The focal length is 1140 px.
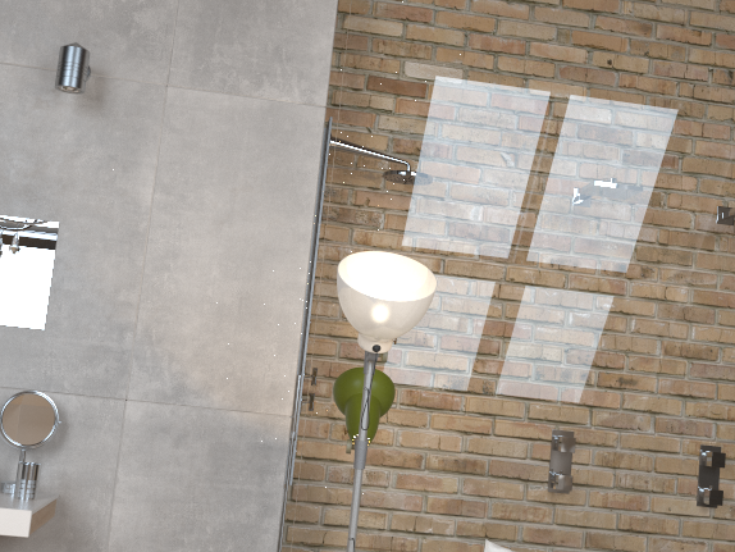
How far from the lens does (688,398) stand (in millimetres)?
3561

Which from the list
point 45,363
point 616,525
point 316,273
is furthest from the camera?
point 316,273

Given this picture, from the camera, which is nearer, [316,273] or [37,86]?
[37,86]

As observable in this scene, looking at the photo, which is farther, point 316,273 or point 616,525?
point 316,273

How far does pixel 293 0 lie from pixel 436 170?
3.49 ft

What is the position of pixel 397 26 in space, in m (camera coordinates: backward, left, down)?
(-3.56, -0.09, -0.79)

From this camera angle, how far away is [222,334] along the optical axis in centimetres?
402

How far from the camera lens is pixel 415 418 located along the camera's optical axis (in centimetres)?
345

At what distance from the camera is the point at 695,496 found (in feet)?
11.6

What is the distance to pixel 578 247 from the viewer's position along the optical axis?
3565 millimetres

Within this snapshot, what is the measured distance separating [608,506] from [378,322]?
1.12m

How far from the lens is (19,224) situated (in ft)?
13.0

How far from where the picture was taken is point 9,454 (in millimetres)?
3893

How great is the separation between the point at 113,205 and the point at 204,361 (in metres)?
0.64

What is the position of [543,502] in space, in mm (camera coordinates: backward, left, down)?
(-3471, -537, 691)

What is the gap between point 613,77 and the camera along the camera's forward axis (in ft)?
11.9

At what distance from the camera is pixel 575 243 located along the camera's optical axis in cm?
356

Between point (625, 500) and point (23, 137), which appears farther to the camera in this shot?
point (23, 137)

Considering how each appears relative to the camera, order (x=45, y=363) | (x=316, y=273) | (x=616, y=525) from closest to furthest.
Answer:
(x=616, y=525), (x=45, y=363), (x=316, y=273)

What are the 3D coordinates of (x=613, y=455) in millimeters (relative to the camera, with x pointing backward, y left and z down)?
(-3515, -762, 554)

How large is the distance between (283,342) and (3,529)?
3.82 feet

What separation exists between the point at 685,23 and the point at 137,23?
75.4 inches

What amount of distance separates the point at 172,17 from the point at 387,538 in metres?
2.02
